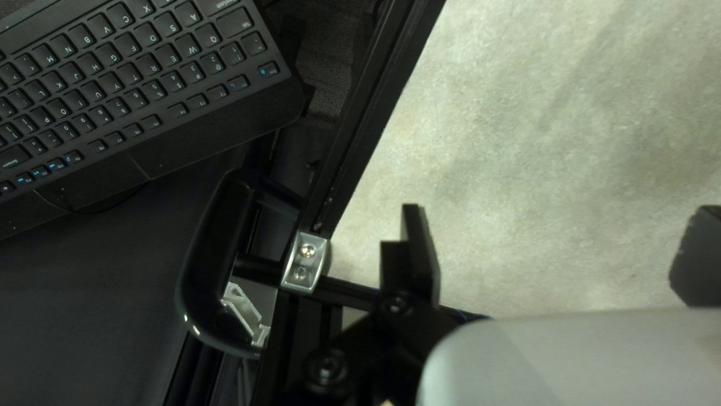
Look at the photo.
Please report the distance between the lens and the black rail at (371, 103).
Close to 21.5 centimetres.
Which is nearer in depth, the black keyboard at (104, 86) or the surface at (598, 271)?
The surface at (598, 271) is the nearer one.
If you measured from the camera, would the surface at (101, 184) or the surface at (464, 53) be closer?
It looks like the surface at (464, 53) is nearer.
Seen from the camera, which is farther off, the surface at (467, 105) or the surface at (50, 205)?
The surface at (50, 205), by depth.
